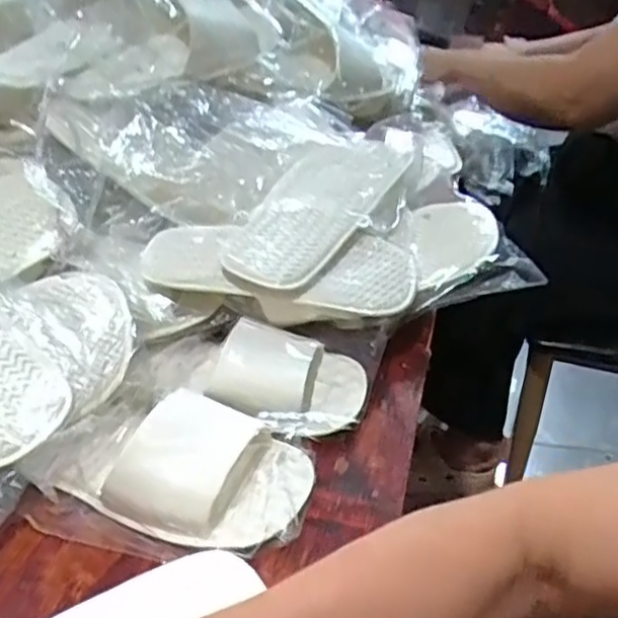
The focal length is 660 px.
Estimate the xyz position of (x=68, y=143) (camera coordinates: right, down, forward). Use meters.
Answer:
(-0.220, -0.152, 0.603)

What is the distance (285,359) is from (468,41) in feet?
4.119

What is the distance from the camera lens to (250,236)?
542mm

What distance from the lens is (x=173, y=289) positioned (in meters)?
0.534

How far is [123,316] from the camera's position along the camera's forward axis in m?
0.483

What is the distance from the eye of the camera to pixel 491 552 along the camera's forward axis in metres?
0.306

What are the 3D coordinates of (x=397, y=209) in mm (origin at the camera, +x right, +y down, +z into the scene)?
(80, -90, 591)

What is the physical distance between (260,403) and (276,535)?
0.320ft

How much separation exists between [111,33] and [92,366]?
0.356 meters

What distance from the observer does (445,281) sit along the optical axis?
56.7 centimetres

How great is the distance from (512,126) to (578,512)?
0.793 metres

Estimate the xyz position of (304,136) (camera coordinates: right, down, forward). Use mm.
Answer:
(-4, -166, 633)

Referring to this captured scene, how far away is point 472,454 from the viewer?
123.8cm

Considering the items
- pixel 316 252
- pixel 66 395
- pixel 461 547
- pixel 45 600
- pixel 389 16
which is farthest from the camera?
pixel 389 16

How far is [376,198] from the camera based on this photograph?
0.585 metres

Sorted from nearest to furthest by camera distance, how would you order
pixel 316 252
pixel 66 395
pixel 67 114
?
pixel 66 395 → pixel 316 252 → pixel 67 114

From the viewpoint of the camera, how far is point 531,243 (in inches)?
40.98

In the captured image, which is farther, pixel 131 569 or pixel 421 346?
pixel 421 346

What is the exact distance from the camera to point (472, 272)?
0.559m

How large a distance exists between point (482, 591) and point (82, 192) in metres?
0.418

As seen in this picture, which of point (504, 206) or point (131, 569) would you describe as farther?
point (504, 206)

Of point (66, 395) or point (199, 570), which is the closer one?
point (199, 570)

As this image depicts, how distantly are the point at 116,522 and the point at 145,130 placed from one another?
32.5 centimetres
